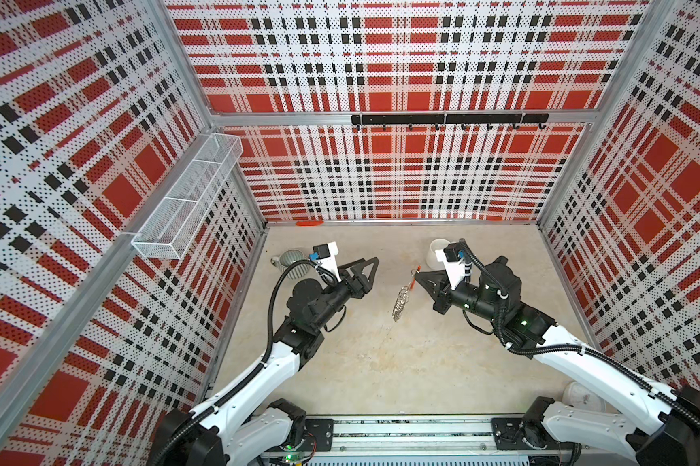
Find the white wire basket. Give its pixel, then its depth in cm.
(162, 237), 69.0 cm
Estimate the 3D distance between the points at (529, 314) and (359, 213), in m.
0.882
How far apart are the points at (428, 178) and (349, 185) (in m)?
0.311
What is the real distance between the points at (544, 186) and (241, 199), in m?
1.168
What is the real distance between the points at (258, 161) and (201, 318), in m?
0.561
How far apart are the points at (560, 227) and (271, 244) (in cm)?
115.4
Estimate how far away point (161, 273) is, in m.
0.741
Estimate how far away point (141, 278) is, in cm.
68.1
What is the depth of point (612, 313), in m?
0.893
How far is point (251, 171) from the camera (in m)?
1.097
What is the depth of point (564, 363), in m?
0.495
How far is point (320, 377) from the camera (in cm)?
85.0
